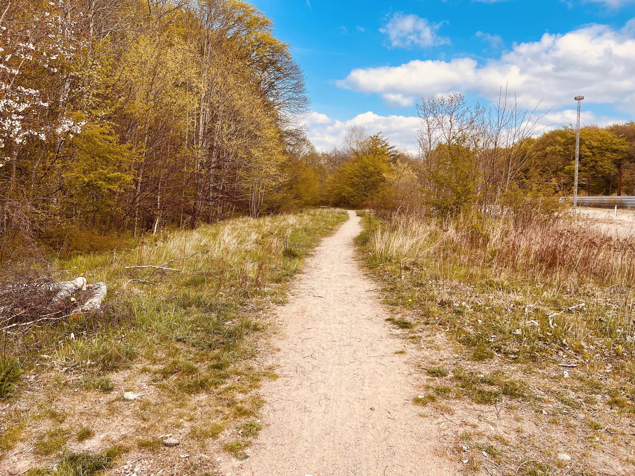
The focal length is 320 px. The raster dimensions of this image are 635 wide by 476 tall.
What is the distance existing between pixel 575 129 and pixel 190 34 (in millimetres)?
37174

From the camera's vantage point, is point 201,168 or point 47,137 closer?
point 47,137

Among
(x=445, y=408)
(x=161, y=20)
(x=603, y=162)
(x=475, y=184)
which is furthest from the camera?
(x=603, y=162)

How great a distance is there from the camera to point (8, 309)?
3914 millimetres

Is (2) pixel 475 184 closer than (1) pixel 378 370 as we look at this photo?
No

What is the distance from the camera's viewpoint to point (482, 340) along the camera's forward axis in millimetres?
4379

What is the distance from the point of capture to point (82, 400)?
9.89 ft

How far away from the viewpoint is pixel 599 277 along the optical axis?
6.14 metres

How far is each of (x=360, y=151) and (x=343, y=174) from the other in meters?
3.93

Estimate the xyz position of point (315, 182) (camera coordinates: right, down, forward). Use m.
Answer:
(-0.15, -4.88, 28.47)

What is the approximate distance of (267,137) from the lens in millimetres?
17938

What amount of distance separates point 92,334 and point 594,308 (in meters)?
6.99

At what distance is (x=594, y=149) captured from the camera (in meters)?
30.2

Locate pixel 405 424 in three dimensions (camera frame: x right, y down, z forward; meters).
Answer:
(0.80, 1.69, 2.92)

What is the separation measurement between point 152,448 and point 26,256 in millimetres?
5627

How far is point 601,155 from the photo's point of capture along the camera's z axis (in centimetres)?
3003

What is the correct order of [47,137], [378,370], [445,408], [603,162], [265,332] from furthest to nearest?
[603,162] > [47,137] > [265,332] > [378,370] > [445,408]

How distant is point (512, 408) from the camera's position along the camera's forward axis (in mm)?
3070

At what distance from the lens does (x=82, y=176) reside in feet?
23.8

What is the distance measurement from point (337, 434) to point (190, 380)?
166 centimetres

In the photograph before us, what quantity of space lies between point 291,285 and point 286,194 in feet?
57.8

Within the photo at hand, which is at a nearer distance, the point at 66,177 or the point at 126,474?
the point at 126,474

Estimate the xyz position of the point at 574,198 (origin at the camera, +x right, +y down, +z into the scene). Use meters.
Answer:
(12.75, -1.96, 15.98)
